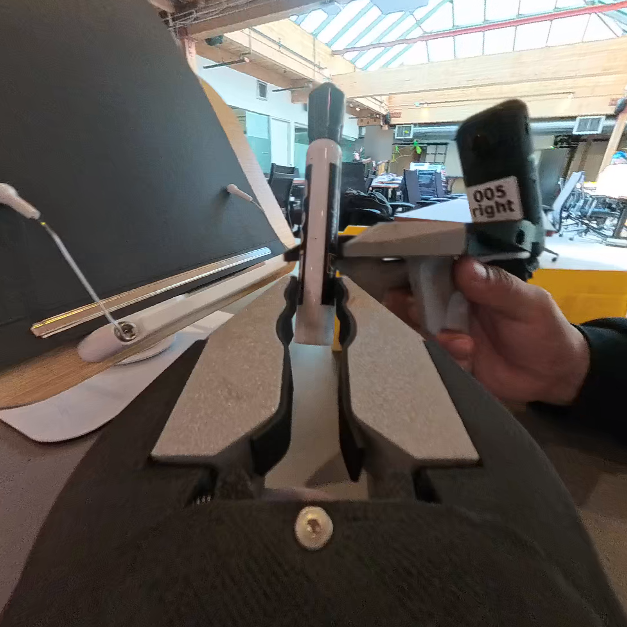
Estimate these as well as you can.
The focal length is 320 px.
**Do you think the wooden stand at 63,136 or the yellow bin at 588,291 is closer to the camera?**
the wooden stand

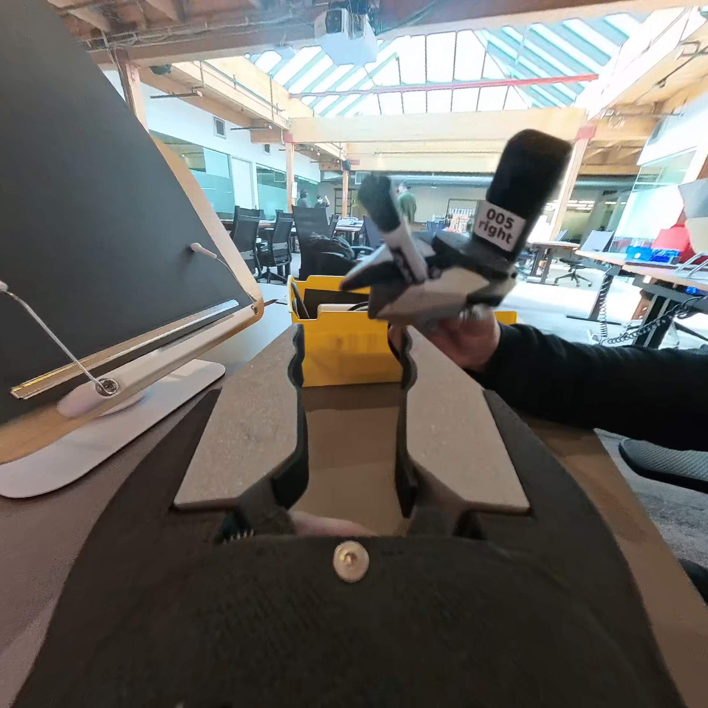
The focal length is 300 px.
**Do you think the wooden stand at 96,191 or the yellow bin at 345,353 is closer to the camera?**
the wooden stand

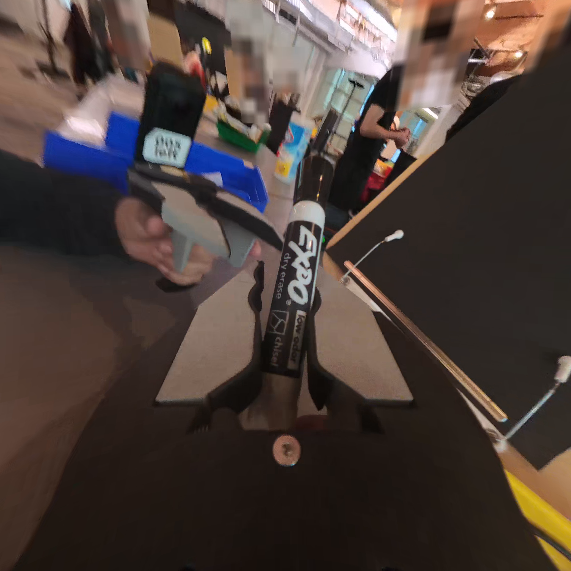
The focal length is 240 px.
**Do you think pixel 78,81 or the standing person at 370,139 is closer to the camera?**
the standing person at 370,139

